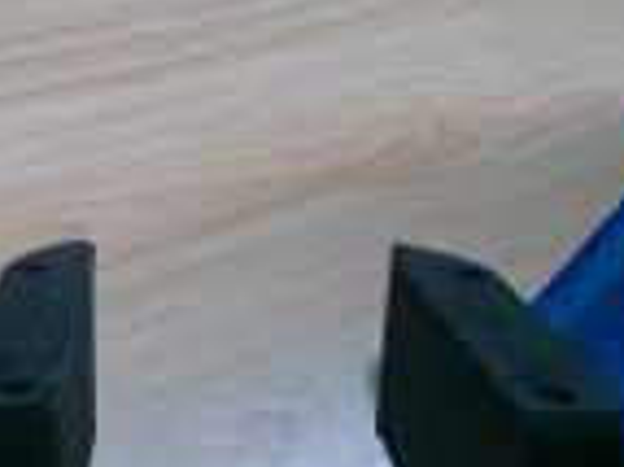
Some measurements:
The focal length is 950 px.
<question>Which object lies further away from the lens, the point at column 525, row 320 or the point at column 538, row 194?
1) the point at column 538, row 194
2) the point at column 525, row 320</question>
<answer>1)</answer>
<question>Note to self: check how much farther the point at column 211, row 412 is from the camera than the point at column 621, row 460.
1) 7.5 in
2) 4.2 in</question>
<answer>2)</answer>
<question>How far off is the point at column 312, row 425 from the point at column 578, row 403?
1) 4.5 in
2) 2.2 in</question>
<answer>1)</answer>
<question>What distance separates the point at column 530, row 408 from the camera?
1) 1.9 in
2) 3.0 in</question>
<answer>2)</answer>
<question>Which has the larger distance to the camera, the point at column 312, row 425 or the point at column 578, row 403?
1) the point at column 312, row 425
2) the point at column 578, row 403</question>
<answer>1)</answer>
